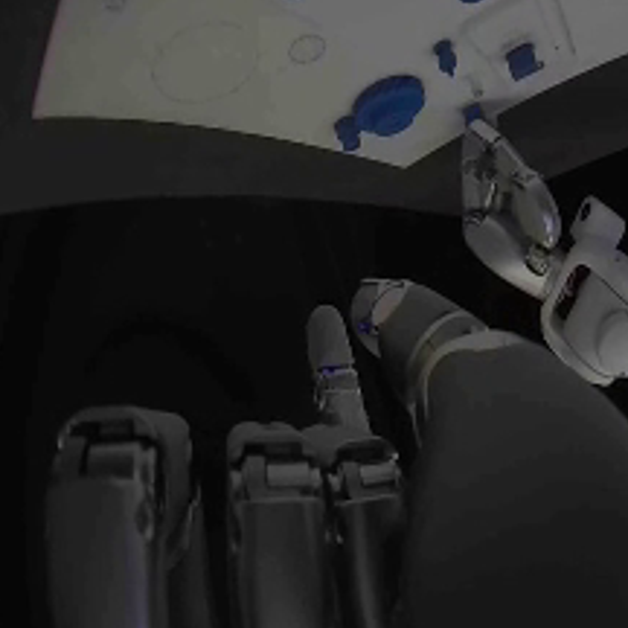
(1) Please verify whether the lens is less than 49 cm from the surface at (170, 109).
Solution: Yes
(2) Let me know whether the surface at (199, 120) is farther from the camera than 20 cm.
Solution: Yes
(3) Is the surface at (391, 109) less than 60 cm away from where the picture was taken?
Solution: Yes
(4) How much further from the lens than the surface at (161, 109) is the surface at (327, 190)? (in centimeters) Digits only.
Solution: 23.8
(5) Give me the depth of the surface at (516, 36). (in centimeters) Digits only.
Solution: 24.3
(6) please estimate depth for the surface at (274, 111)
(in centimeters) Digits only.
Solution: 28.7
